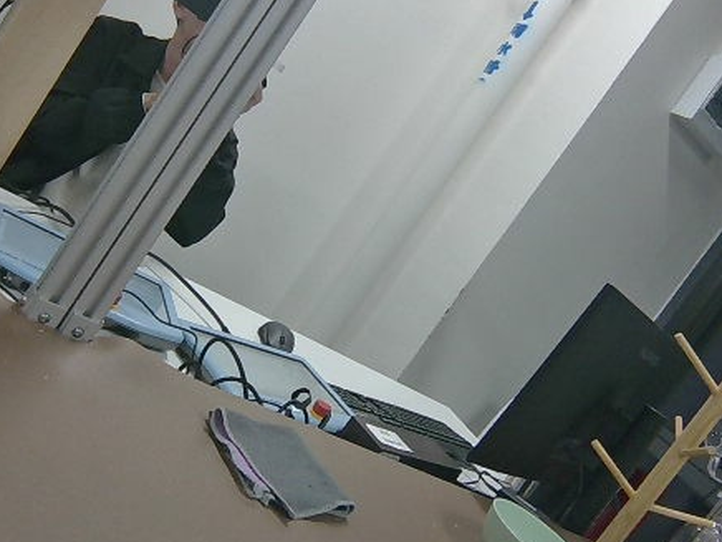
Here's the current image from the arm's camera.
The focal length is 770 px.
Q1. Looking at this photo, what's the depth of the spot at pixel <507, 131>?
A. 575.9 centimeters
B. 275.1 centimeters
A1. B

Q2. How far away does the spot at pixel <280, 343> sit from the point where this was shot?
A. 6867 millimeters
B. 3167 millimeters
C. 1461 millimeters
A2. C

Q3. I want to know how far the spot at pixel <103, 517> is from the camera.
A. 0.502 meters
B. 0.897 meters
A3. A

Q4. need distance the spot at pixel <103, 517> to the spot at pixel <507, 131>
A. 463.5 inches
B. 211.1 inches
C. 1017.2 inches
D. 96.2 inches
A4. D

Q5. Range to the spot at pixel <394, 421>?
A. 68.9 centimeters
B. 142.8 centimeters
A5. B

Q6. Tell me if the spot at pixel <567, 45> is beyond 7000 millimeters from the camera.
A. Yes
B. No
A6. B

